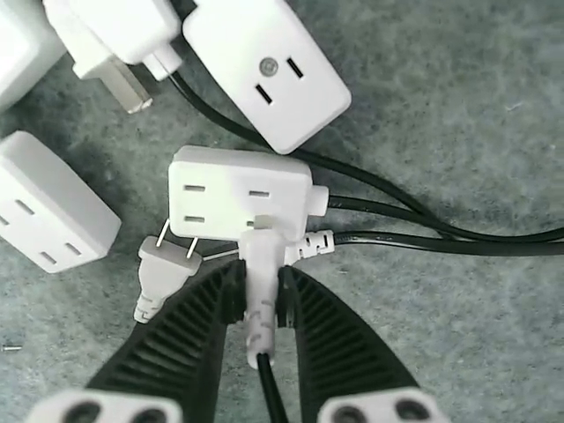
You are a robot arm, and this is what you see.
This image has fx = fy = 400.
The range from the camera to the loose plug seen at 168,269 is 6 inches.
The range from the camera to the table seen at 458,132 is 6 inches.
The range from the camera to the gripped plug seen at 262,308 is 5 inches.
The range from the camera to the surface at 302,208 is 6 inches.
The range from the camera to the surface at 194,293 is 4 inches.
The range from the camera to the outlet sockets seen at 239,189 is 6 inches.
